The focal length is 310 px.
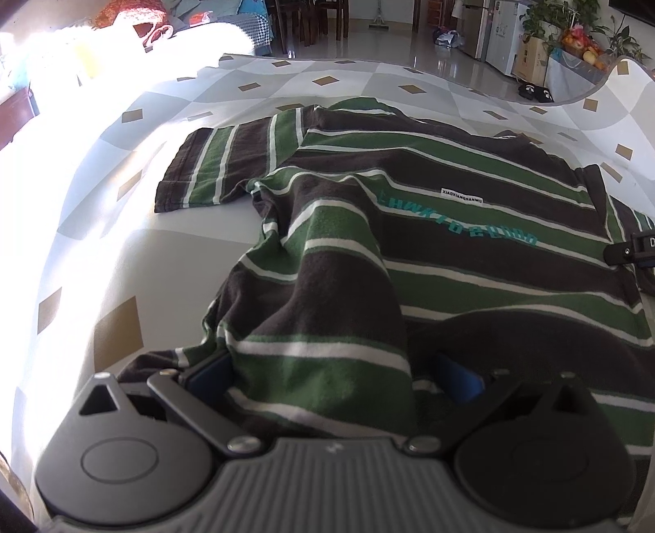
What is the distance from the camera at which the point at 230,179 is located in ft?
0.819

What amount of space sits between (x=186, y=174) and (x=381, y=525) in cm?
31.1

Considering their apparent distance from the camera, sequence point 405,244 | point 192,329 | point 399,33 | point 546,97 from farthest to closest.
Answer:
point 399,33
point 546,97
point 405,244
point 192,329

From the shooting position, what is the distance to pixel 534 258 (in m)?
0.183

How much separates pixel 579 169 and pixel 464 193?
0.720ft

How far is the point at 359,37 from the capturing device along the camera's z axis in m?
2.471

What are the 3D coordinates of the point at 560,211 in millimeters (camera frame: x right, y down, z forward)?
(206, -65, 217)

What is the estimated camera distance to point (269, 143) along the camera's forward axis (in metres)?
0.284

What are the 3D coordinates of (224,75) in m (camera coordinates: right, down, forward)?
(-0.255, -0.483, 0.559)

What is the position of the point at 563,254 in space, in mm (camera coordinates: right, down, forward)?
(176, -22, 185)

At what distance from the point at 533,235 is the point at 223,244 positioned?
233 millimetres

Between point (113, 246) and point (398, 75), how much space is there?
62.1 centimetres

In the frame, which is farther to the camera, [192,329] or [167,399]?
[192,329]

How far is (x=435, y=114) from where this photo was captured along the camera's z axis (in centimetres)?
41.7

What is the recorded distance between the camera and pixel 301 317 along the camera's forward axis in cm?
11.9

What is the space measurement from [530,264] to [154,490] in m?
0.226

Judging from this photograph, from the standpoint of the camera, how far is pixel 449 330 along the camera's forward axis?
0.460 feet

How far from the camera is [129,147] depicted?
0.380m

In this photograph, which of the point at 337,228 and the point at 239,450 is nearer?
the point at 239,450

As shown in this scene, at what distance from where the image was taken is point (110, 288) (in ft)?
0.620

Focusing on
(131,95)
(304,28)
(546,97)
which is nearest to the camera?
(131,95)

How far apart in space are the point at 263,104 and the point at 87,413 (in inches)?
19.40
